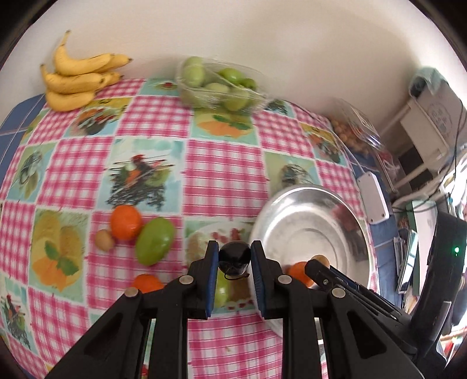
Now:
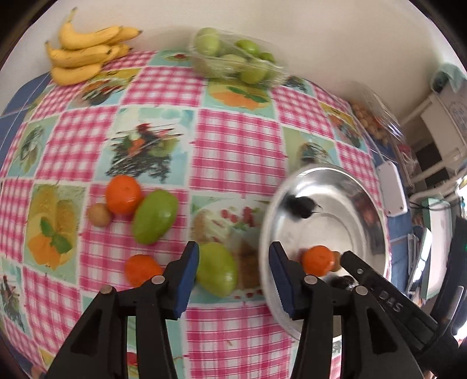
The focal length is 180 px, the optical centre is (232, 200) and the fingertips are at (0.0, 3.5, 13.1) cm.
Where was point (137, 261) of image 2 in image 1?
[142, 280]
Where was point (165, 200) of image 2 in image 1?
[164, 226]
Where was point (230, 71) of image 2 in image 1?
[215, 101]
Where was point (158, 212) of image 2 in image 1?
[157, 237]
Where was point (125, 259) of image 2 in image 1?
[129, 279]
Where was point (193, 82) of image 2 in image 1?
[181, 113]
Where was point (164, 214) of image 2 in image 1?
[163, 238]
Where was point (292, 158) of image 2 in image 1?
[274, 180]
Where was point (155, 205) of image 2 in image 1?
[155, 231]
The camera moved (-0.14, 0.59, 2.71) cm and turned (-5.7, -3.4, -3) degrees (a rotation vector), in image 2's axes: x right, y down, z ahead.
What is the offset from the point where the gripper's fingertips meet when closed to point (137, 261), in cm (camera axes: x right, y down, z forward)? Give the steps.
In image 1: (142, 280)
Lens distortion: too large to triangulate
Estimated depth ~ 13.1 cm
Right of the camera ~ -8.1 cm
Down from the camera ~ 5.2 cm
From the fingertips = (right, down, depth) - fingertips = (-8.1, 5.2, 13.1) - (0.0, 3.5, 13.1) = (-8.1, 1.7, 0.0) cm
Between the fingers? no
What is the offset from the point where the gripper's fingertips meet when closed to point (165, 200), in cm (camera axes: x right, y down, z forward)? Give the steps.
In image 1: (164, 226)
Lens distortion: too large to triangulate
Estimated depth ~ 15.1 cm
Right of the camera ~ -5.9 cm
Down from the camera ~ 0.0 cm
From the fingertips = (right, down, depth) - fingertips = (-5.9, 0.0, 15.1) - (0.0, 3.5, 13.1) = (-5.9, -3.5, 2.0) cm
Between the fingers? no
